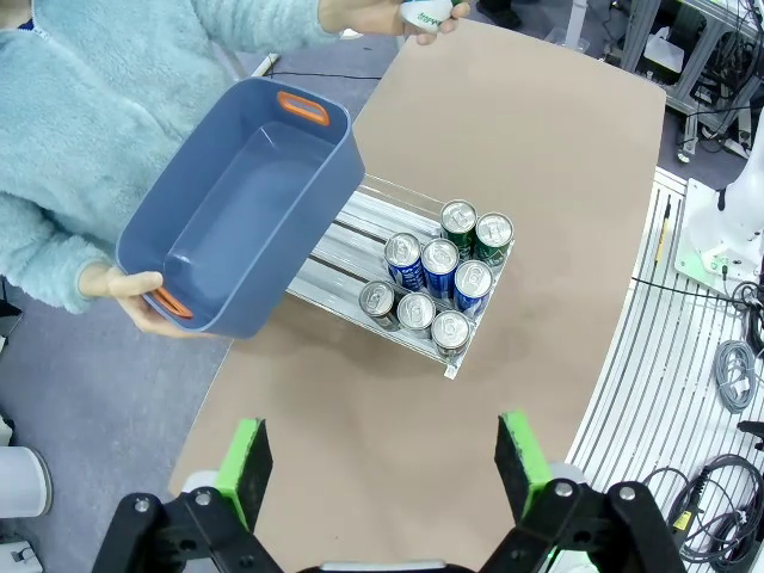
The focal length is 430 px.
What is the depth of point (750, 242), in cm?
64.4
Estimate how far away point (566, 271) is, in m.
0.682
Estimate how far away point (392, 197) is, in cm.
76.4
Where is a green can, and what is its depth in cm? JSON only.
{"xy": [457, 215], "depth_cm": 58.5}
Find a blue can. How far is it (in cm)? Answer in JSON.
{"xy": [401, 250], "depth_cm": 58.4}
